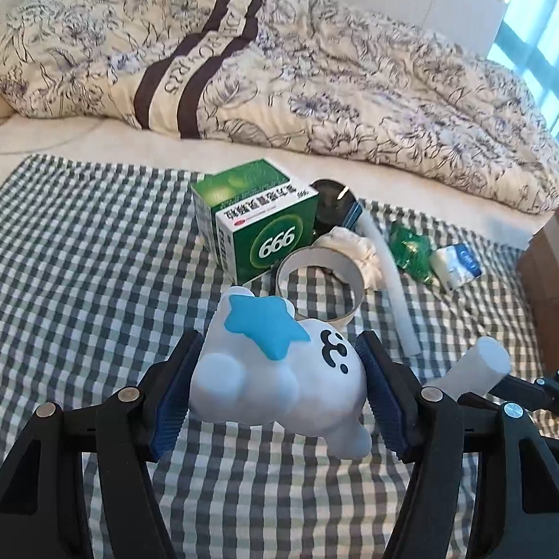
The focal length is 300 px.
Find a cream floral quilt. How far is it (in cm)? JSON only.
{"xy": [191, 45], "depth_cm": 50.0}
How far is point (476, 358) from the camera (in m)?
0.15
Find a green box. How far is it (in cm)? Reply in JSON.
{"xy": [254, 212], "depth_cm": 24.1}
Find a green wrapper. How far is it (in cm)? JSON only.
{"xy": [411, 249], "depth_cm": 32.2}
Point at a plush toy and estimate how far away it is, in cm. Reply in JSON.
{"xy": [267, 366], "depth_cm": 7.7}
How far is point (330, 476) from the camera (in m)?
0.19
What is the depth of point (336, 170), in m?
0.45
